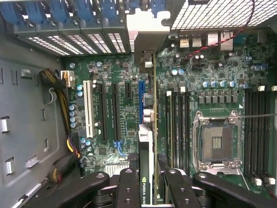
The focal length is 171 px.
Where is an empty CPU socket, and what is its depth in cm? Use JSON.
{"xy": [216, 140], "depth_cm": 26.9}
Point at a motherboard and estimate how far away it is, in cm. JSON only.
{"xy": [117, 78], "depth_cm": 26.4}
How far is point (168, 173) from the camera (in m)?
0.108
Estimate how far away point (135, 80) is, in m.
0.263
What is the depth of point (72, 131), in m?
0.270
